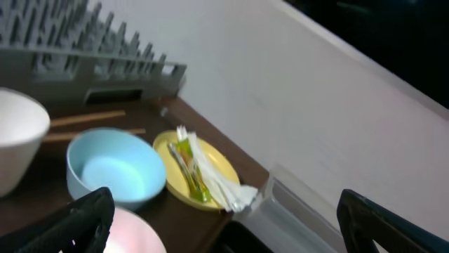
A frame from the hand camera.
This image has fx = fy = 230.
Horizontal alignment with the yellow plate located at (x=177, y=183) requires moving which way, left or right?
left
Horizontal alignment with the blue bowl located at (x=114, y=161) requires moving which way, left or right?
left
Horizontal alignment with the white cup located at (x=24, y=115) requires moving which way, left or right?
left
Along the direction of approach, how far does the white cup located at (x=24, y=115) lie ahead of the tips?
13.6 cm
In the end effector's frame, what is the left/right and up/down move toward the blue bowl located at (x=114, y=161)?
16.0 cm left, 11.6 cm down
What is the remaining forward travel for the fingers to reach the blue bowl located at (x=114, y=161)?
20.8 cm
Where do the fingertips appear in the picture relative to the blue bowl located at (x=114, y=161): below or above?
below
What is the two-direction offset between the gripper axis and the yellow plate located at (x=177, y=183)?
7.7 cm left, 17.4 cm down
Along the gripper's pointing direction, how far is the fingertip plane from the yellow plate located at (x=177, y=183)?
23.2 cm
